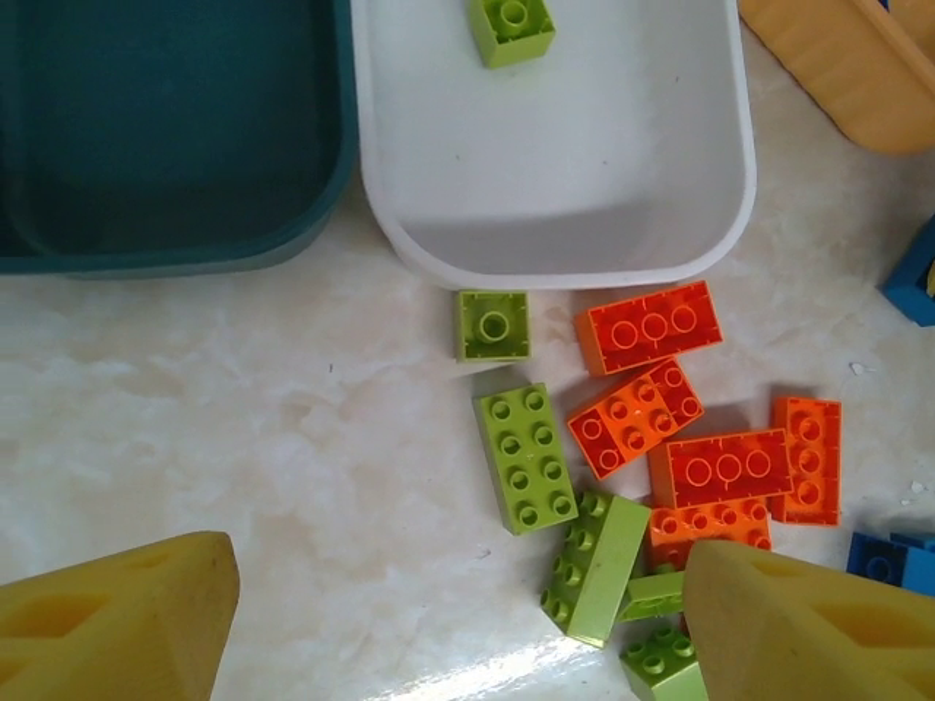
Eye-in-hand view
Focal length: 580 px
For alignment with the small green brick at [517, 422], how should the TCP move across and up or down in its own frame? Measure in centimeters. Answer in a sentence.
The sideways and vertical offset from the gripper's axis to the small green brick at [517, 422] is 2.5 centimeters right and 6.9 centimeters down.
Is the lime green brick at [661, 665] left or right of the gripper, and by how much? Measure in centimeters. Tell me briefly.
Estimate: 8.8 centimeters right.
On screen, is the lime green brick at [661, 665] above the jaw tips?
No.
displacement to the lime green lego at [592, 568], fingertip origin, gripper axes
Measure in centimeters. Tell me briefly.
5.6 centimeters right, 11.8 centimeters down and 11.2 centimeters forward, gripper frame.
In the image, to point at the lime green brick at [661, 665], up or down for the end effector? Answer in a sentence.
Nudge it down.
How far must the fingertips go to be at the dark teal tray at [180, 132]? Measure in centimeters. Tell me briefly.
My estimate: 25.3 centimeters.
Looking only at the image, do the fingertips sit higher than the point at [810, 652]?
Yes.
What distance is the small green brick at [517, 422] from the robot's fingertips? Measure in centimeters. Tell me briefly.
16.8 centimeters from the fingertips.
